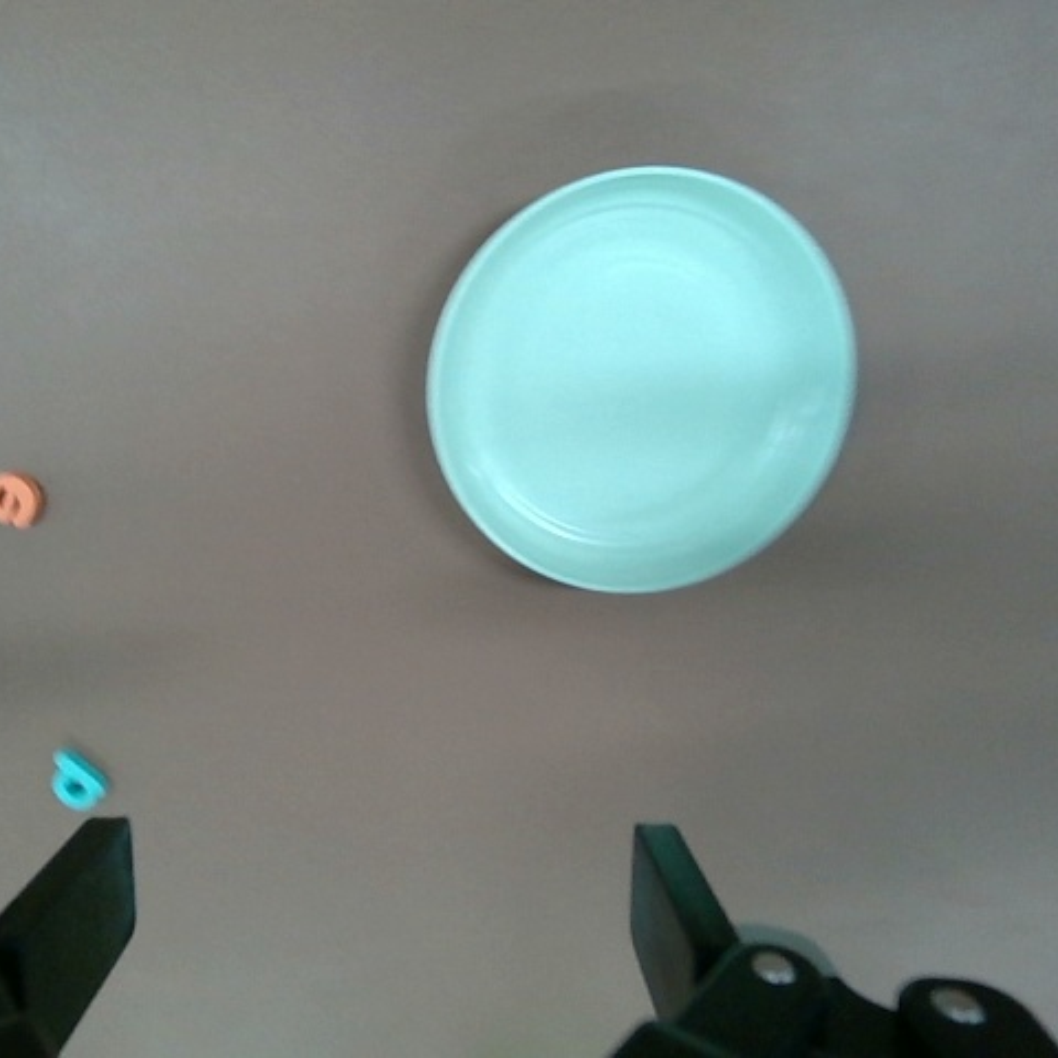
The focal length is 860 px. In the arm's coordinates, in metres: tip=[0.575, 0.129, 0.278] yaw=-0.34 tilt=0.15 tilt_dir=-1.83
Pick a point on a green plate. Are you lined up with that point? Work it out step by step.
Green plate: at (644, 373)
Where the gripper would land: (412, 503)
Gap right in the image ≈ 0.114 m
Gap up in the image ≈ 0.065 m
Image right, in the arm's axes = (cos(yaw), sin(yaw)) = (cos(-0.34), sin(-0.34)) = (0.943, -0.333)
Image up, in the arm's axes = (-sin(yaw), cos(yaw)) = (0.333, 0.943)
Move = gap right × image right + gap up × image up = 0.114 × (0.943, -0.333) + 0.065 × (0.333, 0.943) = (0.129, 0.023) m
Goal = tip + move = (0.575, 0.129) + (0.129, 0.023) = (0.704, 0.152) m
Distance to move = √(0.129² + 0.023²) = 0.131 m
Lined up (within 0.02 m)? 0.131 ≥ 0.02, so no
